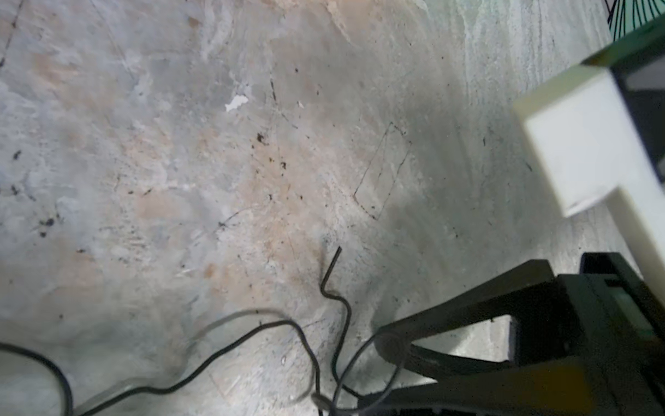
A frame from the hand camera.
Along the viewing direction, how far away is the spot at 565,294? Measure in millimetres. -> Relative to the camera, the spot at 565,294 sits at a depth of 131 millimeters.
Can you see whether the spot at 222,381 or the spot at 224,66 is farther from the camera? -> Measured from the camera, the farther of the spot at 222,381 and the spot at 224,66 is the spot at 224,66.
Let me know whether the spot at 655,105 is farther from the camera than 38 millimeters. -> Yes.
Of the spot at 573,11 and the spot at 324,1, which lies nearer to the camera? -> Of the spot at 573,11 and the spot at 324,1, the shallower in depth is the spot at 324,1.
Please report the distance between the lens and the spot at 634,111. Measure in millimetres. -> Relative to the camera, the spot at 634,111 sits at a depth of 86 millimeters.
